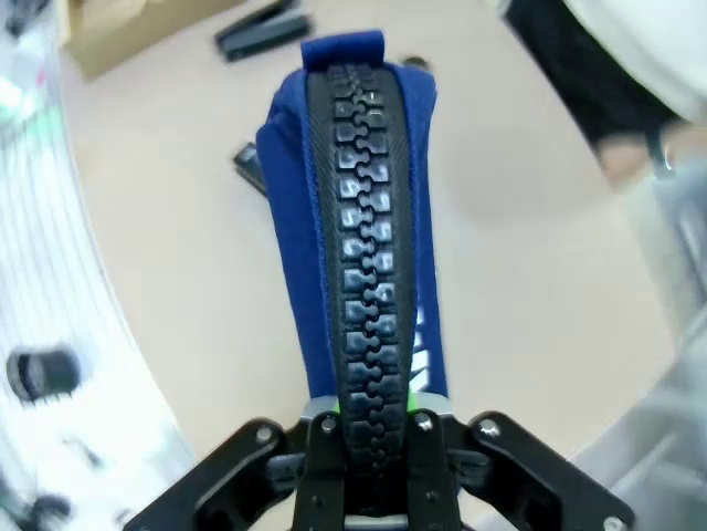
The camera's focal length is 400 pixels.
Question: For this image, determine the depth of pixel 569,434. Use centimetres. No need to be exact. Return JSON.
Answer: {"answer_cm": 41}

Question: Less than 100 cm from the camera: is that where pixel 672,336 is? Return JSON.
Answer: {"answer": true}

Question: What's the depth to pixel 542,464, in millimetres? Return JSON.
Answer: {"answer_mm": 84}

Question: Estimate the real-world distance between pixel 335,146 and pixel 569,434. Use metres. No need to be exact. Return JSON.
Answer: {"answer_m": 0.47}

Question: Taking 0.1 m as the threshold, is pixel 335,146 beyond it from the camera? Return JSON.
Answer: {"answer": false}

